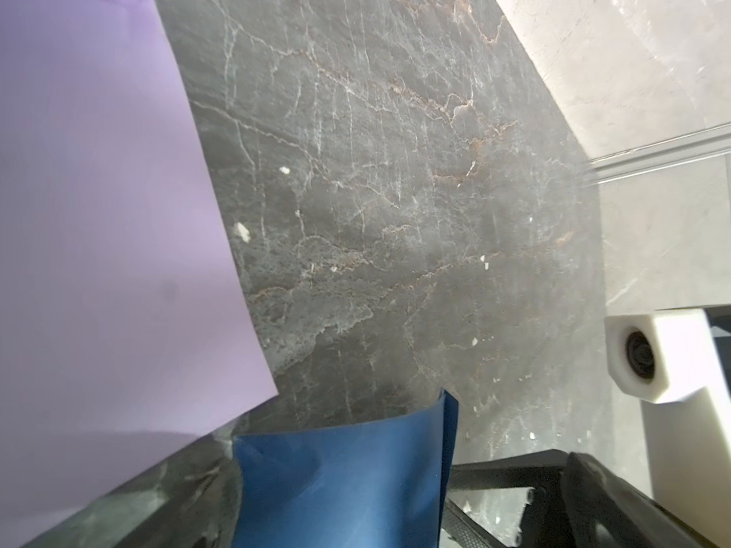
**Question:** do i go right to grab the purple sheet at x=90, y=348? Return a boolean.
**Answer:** false

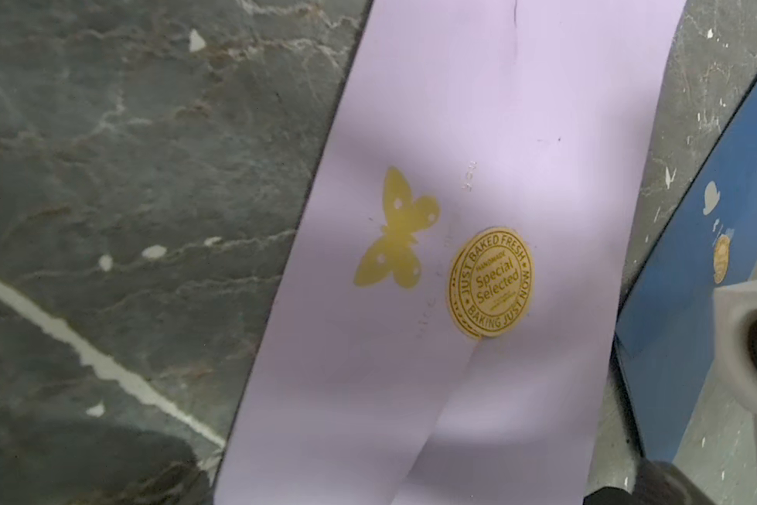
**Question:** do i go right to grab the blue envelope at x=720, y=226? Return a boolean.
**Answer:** true

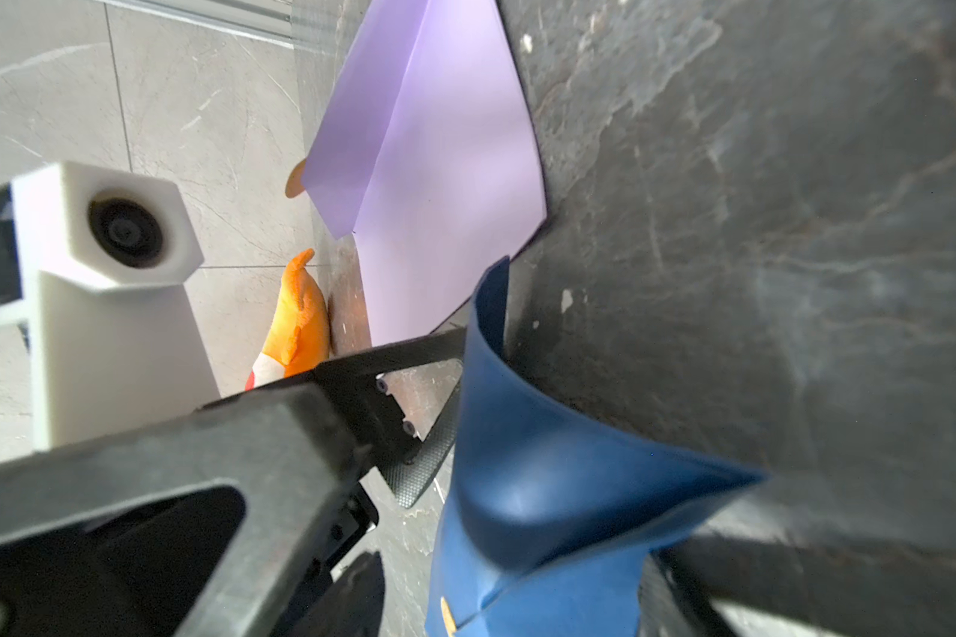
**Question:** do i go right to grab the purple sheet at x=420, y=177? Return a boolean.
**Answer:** false

